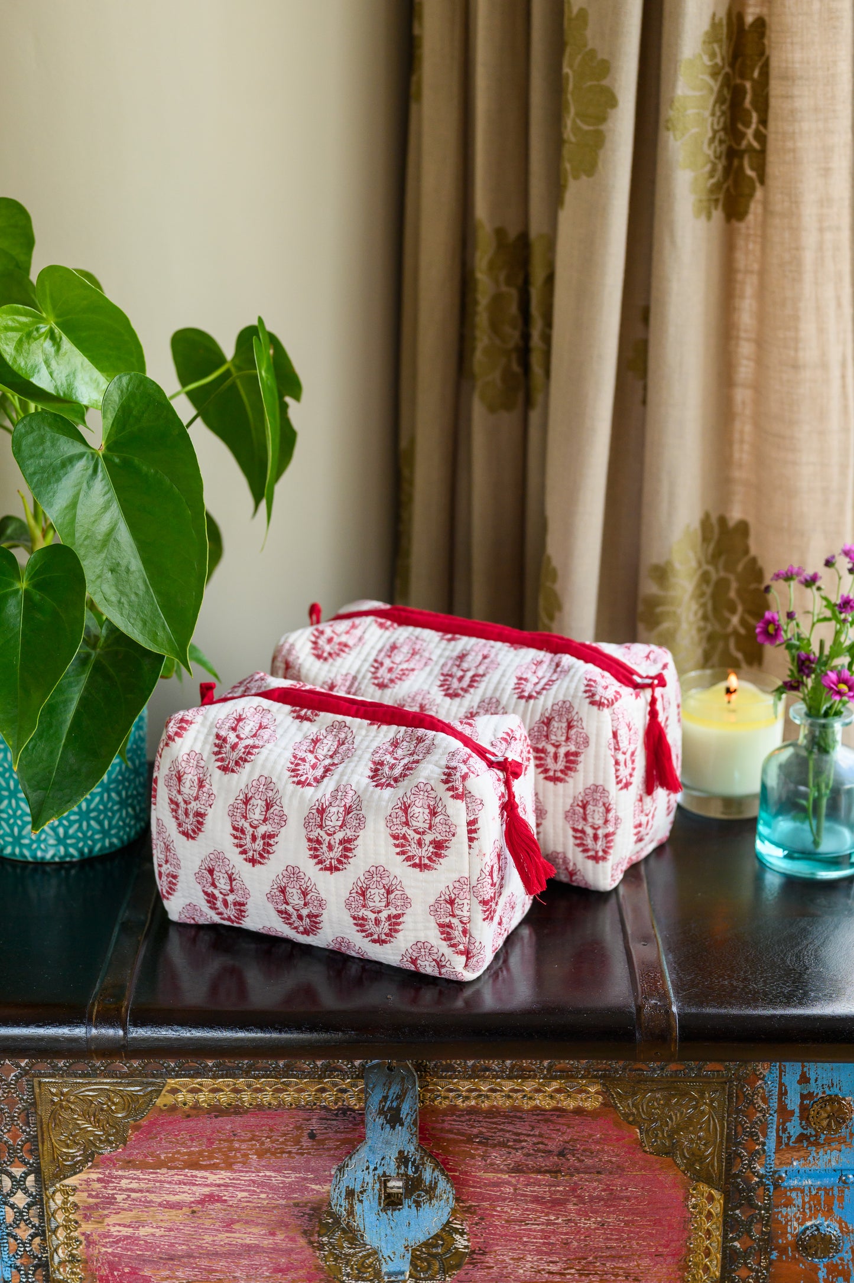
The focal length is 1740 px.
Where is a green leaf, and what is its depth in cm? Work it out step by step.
Location: (127, 508)
Edges: (107, 390), (184, 665)
Apparent size = √((184 − 107)² + (665 − 390)²) = 286 px
Physical size ≈ 14.0 cm
Depth = focal length × physical size ÷ apparent size = 1740 × 14.0 ÷ 286 = 85.2 cm
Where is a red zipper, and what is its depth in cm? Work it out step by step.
Location: (552, 645)
Edges: (314, 602), (665, 733)
Apparent size = √((665 − 314)² + (733 − 602)²) = 375 px
Physical size ≈ 22.0 cm
Depth = focal length × physical size ÷ apparent size = 1740 × 22.0 ÷ 375 = 102.1 cm
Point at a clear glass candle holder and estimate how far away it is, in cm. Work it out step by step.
Location: (727, 739)
Edges: (717, 819), (736, 668)
Apparent size = √((736 − 717)² + (819 − 668)²) = 152 px
Physical size ≈ 9.6 cm
Depth = focal length × physical size ÷ apparent size = 1740 × 9.6 ÷ 152 = 109.9 cm
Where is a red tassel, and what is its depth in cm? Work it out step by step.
Location: (523, 839)
Edges: (505, 759), (537, 894)
Apparent size = √((537 − 505)² + (894 − 759)²) = 139 px
Physical size ≈ 7.4 cm
Depth = focal length × physical size ÷ apparent size = 1740 × 7.4 ÷ 139 = 92.6 cm
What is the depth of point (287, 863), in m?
0.930
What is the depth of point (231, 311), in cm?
120.5
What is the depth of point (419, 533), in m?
1.321
